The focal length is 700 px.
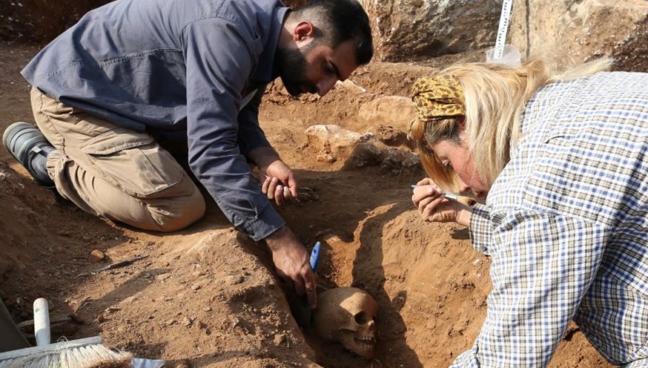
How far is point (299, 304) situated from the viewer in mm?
3350

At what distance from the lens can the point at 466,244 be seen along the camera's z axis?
11.3 feet

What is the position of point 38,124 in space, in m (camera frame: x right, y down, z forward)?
(-1.57, -0.33, 3.90)

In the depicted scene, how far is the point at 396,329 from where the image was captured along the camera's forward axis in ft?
11.1

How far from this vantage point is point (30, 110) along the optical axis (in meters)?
5.09

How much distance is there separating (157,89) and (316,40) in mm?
851

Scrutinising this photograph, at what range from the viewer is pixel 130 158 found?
3.58m

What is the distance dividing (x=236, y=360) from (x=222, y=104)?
4.21 ft

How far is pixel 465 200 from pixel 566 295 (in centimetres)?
139

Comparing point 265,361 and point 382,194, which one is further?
point 382,194

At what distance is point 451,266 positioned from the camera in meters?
3.40

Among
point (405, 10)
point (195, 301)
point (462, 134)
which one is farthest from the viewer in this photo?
point (405, 10)

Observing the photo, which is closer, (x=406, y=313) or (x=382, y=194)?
(x=406, y=313)

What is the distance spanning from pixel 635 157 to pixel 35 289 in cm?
235

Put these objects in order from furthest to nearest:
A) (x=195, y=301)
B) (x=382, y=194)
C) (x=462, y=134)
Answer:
(x=382, y=194)
(x=195, y=301)
(x=462, y=134)

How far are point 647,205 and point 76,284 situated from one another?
2272mm

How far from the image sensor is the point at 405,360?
326cm

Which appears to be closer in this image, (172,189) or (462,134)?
(462,134)

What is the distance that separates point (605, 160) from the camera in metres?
1.80

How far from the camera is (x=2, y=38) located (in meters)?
6.25

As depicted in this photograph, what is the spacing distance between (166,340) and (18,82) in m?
3.80

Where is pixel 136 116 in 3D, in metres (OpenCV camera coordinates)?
(-0.95, -0.34, 3.58)

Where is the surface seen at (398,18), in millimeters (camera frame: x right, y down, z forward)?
(623, -1381, 5834)
